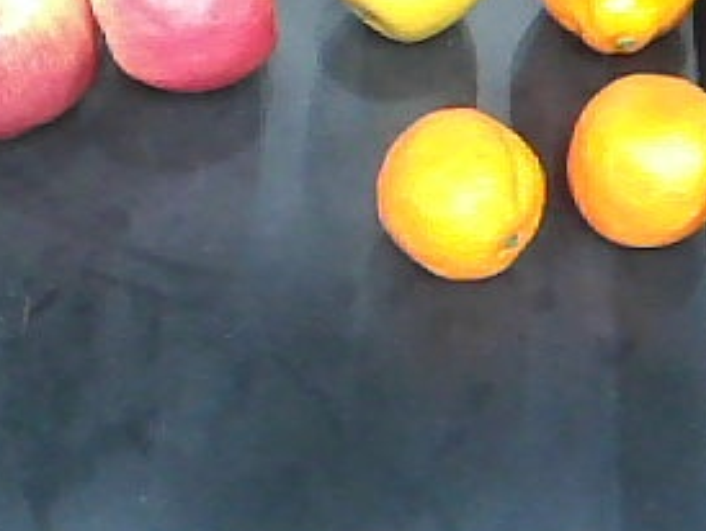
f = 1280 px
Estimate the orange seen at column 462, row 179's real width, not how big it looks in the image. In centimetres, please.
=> 7.3
